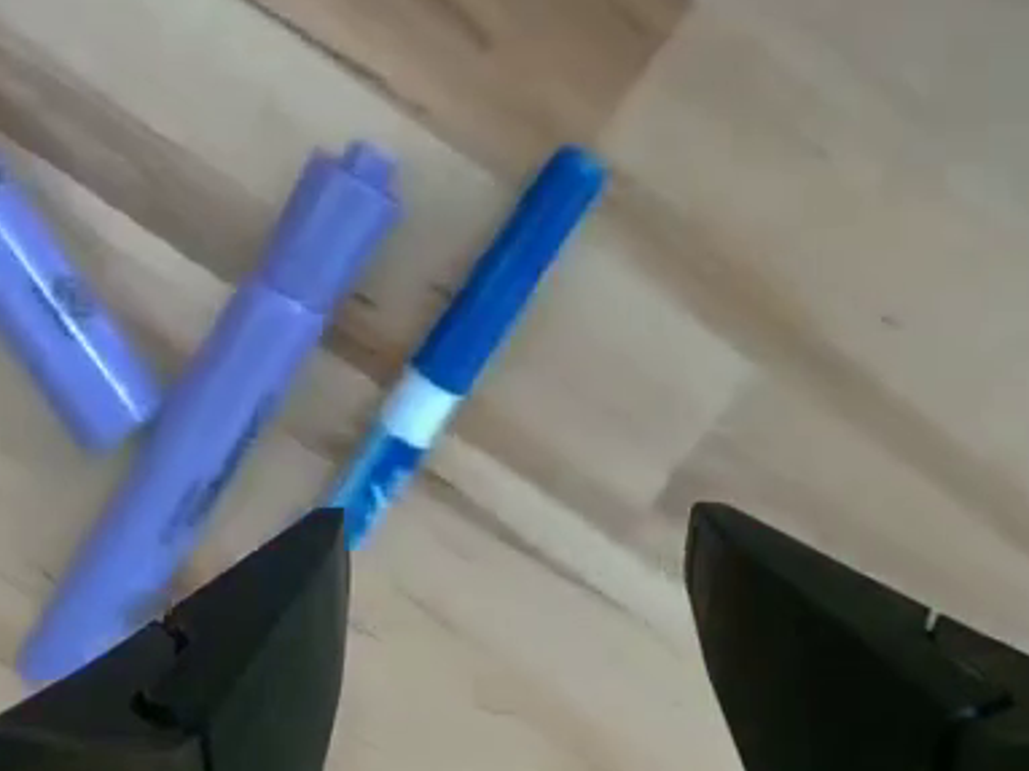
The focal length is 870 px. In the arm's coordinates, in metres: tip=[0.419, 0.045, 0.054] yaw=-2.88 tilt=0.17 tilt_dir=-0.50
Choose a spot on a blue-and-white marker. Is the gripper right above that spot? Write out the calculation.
Blue-and-white marker: at (468, 334)
Where the gripper would land: (542, 408)
Error right in the image ≈ -0.013 m
Error up in the image ≈ 0.016 m
Image right, in the arm's axes = (cos(yaw), sin(yaw)) = (cos(-2.88), sin(-2.88)) = (-0.966, -0.259)
Image up, in the arm's axes = (-sin(yaw), cos(yaw)) = (0.259, -0.966)
Move = error right × image right + error up × image up = -0.013 × (-0.966, -0.259) + 0.016 × (0.259, -0.966) = (0.017, -0.012) m
New position = tip + move = (0.419, 0.045) + (0.017, -0.012) = (0.436, 0.033) m
Distance to move = √(0.017² + (-0.012)²) = 0.021 m
Lined up (within 0.02 m)? 0.021 ≥ 0.02, so no
